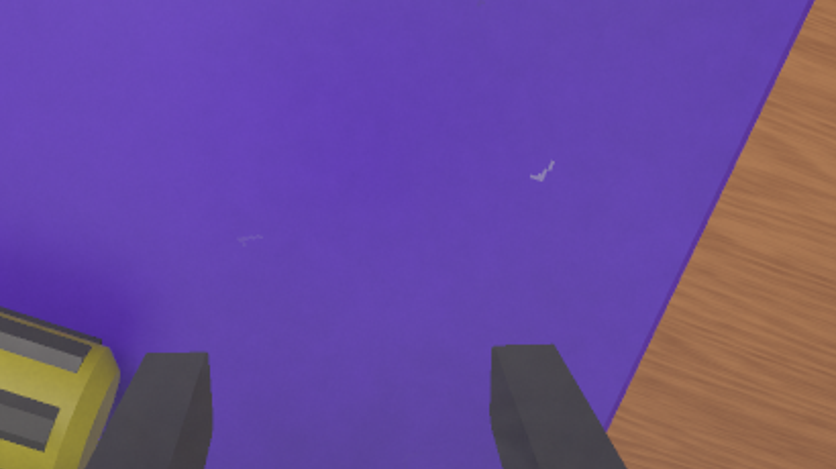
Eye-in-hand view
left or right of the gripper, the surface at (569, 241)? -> right
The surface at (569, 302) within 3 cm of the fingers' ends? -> no
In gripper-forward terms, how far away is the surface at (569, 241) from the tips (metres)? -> about 0.04 m
